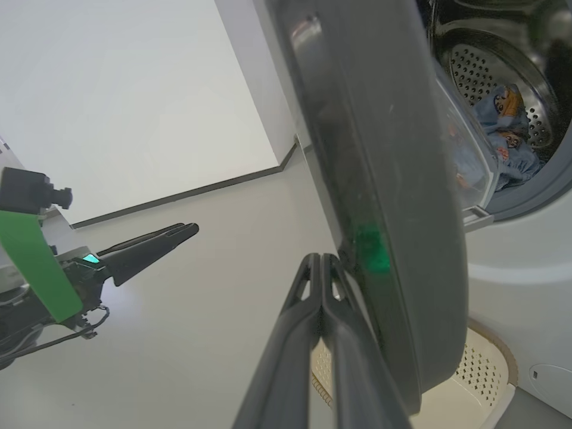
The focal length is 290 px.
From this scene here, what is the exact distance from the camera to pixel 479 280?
0.353 metres

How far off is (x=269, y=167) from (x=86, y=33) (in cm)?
104.7

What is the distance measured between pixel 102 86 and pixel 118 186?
1.856 feet

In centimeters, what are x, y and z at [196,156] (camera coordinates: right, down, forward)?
(-47.7, -31.2, 162.6)

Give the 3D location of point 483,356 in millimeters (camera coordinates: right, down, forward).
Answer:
(280, 202, 385)

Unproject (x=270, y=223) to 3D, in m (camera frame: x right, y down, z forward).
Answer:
(-0.056, 0.039, 1.156)

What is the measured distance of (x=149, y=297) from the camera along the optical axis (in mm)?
1001

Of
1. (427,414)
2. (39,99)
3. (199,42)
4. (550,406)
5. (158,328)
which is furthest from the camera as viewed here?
(39,99)

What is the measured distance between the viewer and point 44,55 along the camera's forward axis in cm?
147.8

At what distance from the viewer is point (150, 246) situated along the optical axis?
291 mm

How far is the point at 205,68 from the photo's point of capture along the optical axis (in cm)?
138.9

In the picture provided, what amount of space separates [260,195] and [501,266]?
47.44 inches

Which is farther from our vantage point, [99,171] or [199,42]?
[99,171]

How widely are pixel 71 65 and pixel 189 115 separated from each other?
61.5 centimetres

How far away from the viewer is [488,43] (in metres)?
0.498

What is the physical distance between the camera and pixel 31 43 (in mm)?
1451

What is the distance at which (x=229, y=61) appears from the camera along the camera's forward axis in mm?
1354

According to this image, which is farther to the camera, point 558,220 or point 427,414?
point 427,414

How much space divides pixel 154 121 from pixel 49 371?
1170 mm

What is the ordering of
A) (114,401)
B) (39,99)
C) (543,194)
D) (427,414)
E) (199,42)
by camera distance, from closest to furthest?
(543,194)
(427,414)
(114,401)
(199,42)
(39,99)

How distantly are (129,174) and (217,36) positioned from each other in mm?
929

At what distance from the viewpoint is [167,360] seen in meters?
0.732
